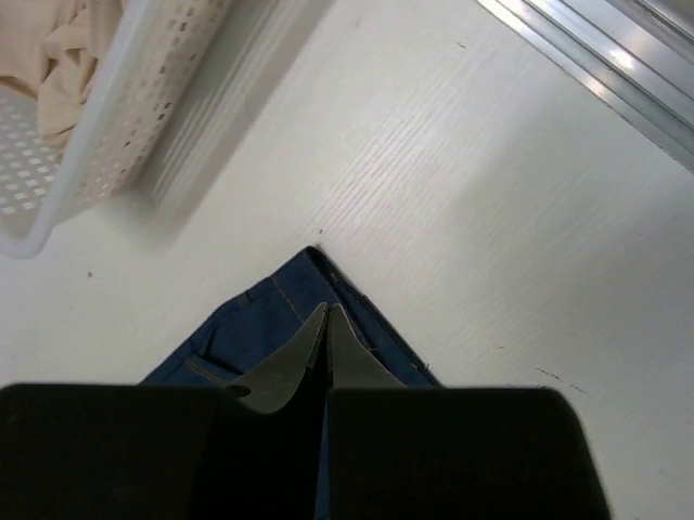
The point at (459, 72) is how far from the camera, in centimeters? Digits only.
25.5
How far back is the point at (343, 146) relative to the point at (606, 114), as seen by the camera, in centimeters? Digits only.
6.4
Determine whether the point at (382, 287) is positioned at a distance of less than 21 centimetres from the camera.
no
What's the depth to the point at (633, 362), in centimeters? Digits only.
25.4
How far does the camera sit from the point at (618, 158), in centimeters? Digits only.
23.4
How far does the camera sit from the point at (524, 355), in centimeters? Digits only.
27.9
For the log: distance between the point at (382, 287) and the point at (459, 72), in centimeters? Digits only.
14.9
